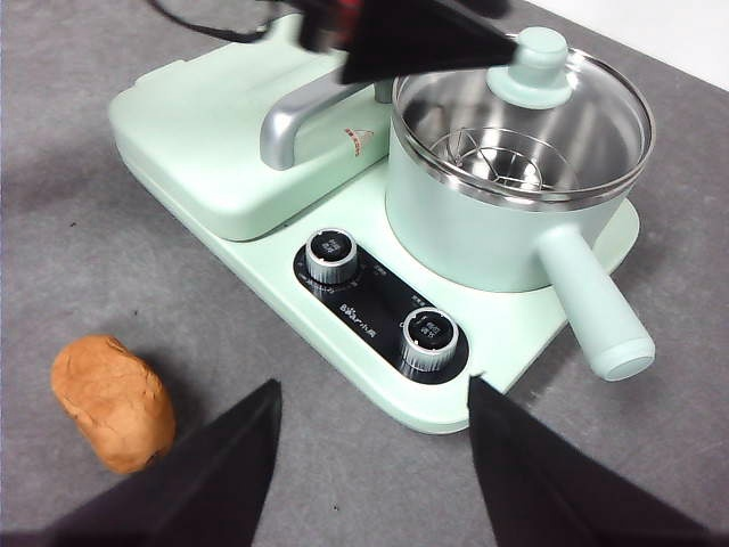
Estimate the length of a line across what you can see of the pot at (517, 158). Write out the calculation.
True size ≈ 14.6 cm
Opposite edges: (386, 203), (620, 203)
Apparent size = 620 - 386 = 234 px
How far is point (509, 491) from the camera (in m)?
0.094
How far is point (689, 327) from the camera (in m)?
0.400
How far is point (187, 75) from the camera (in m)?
0.409
